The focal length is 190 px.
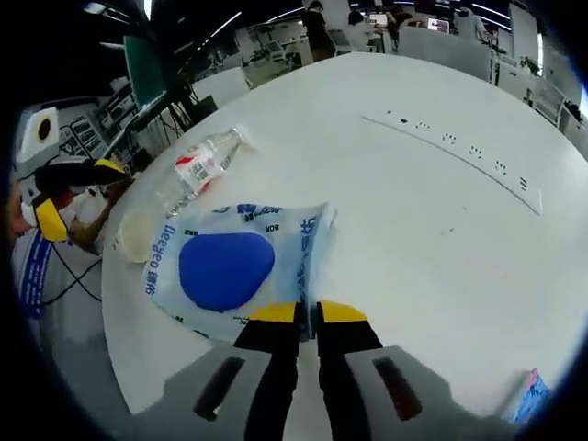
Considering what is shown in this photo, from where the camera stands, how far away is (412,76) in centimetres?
34.7

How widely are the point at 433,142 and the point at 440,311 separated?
19.6cm

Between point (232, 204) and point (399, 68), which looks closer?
point (232, 204)

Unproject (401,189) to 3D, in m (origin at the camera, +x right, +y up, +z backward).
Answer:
(0.092, 0.024, -0.167)

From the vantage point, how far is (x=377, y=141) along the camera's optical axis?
21.5cm

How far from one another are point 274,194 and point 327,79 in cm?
40.0

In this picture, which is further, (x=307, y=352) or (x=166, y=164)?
(x=166, y=164)

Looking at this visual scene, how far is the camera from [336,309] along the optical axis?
89mm

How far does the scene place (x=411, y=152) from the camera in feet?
0.630

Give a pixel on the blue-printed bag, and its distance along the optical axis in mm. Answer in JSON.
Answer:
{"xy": [229, 262], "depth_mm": 157}

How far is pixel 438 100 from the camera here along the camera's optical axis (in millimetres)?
255

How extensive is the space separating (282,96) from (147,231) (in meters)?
0.405

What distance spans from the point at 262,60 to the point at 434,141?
17.106ft

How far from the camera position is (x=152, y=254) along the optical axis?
17.3cm

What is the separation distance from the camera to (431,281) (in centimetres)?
11.4

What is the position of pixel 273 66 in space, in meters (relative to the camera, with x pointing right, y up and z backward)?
(-0.749, 3.573, -3.626)

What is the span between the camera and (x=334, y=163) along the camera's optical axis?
0.209m

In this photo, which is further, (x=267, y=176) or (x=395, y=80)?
(x=395, y=80)
